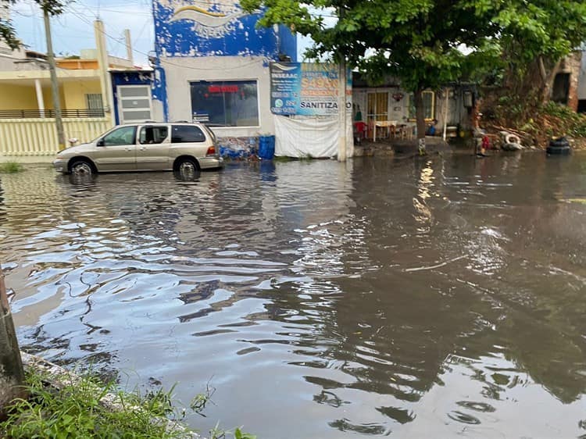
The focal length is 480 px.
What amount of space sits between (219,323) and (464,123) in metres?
21.6

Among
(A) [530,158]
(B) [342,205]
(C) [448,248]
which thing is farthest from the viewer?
(A) [530,158]

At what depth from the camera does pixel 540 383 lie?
132 inches

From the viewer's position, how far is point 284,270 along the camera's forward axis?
577 cm

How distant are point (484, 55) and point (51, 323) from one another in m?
15.9

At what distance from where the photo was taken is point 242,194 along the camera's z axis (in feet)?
36.3

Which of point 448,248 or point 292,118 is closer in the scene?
point 448,248

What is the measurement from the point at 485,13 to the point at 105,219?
41.0 ft

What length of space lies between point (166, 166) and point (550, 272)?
1193cm

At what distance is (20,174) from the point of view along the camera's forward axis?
16.2m

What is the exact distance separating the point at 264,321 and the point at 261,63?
15665mm

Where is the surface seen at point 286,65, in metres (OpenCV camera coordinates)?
(-0.25, -5.90, 18.31)

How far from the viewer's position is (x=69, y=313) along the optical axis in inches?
181

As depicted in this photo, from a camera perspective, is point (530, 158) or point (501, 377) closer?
point (501, 377)

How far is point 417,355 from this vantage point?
374cm

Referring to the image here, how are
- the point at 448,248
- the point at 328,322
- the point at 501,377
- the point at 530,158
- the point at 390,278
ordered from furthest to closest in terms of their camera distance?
the point at 530,158, the point at 448,248, the point at 390,278, the point at 328,322, the point at 501,377

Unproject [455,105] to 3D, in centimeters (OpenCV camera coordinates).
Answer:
(792, -555, 2338)

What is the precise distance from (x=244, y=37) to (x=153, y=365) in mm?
16682

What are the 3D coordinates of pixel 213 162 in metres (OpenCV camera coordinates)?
(-2.51, -1.79, 15.16)

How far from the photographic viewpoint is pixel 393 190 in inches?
440

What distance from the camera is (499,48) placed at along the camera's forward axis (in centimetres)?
1555

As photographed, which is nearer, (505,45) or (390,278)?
(390,278)

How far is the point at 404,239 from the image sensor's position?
6.98 metres
